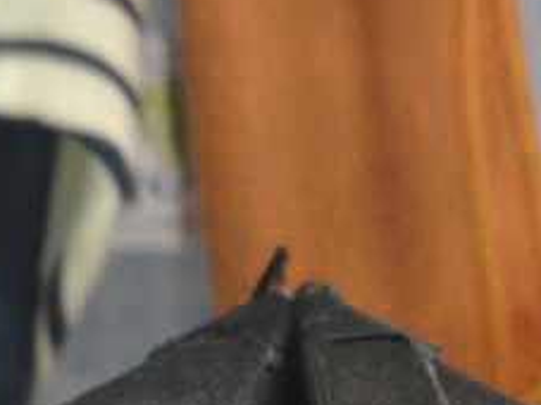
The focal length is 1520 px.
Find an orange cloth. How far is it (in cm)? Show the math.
Position in the image: (353, 53)
Endpoints: (183, 157), (532, 90)
Size in pixels = sqrt((532 - 183)^2 + (157 - 90)^2) = 355 px
Physical size: about 8.7 cm
Depth = focal length * physical size / size in pixels = 1520 * 8.7 / 355 = 37.3 cm
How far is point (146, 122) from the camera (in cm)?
39.4
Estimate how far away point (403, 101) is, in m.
0.35
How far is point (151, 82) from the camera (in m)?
0.39
